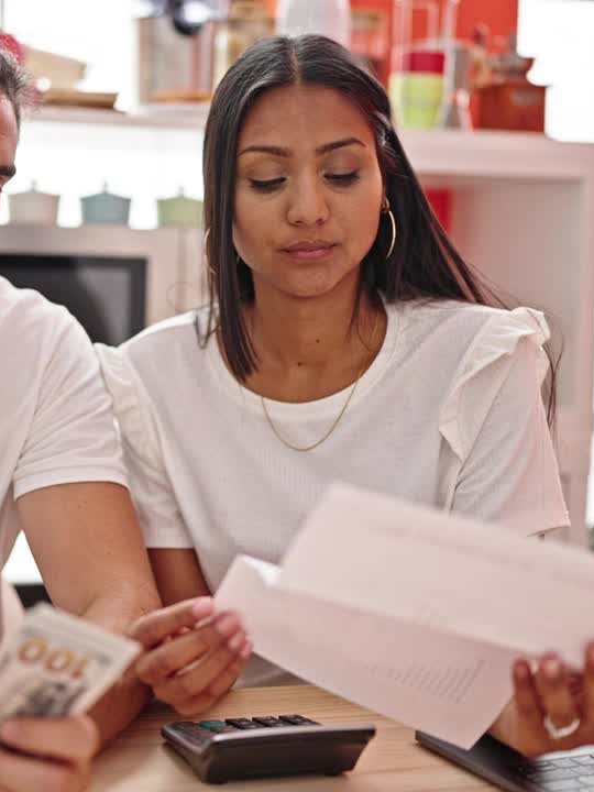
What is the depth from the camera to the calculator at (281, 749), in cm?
113.1
